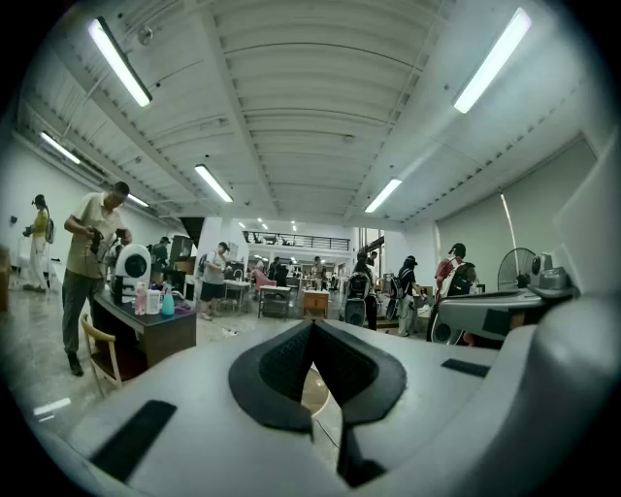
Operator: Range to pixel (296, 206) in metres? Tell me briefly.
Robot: Somewhere near 3.65 metres.
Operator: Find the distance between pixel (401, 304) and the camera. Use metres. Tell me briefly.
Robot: The depth is 2.56 metres.
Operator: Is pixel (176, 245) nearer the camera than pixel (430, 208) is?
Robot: no
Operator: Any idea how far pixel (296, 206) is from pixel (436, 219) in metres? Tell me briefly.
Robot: They're about 3.55 metres apart.
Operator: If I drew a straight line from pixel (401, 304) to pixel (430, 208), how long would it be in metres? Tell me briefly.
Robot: 2.36 metres
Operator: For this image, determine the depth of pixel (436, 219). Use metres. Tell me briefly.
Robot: Roughly 2.95 metres from the viewpoint.
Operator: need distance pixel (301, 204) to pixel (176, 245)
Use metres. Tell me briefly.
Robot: Roughly 4.18 metres.
